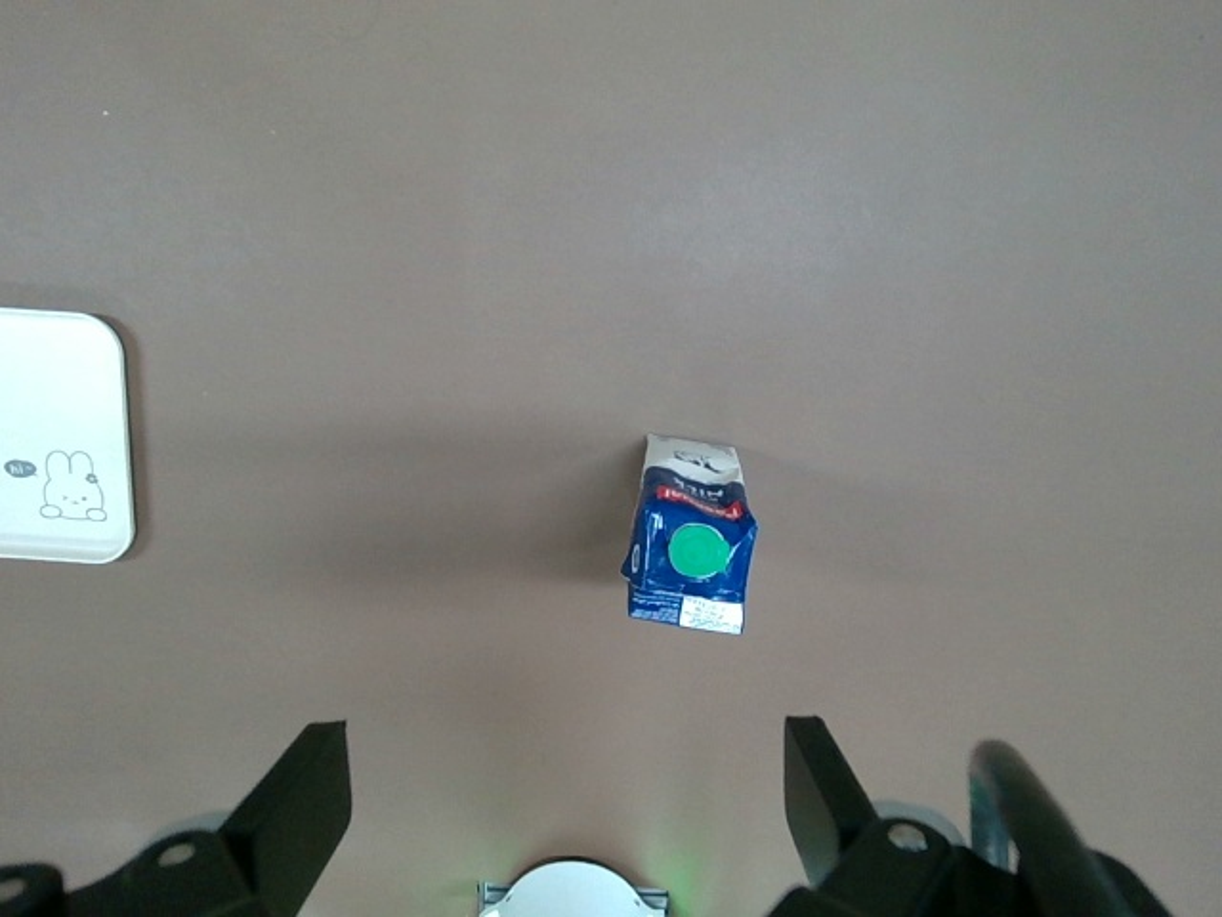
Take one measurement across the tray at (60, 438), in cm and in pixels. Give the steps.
Physical span ~ 22.4 cm
Edge pixels: (67, 312), (67, 562)
Span in pixels = 562 - 312 = 250 px
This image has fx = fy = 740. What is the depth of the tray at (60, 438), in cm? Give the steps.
Distance = focal length * physical span / span in pixels = 740 * 22.4 / 250 = 66.3 cm
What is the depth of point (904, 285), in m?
0.595
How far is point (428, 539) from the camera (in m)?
0.652
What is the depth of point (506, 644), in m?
0.669
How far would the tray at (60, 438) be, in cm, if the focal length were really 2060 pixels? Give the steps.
Distance = focal length * physical span / span in pixels = 2060 * 22.4 / 250 = 184.6 cm
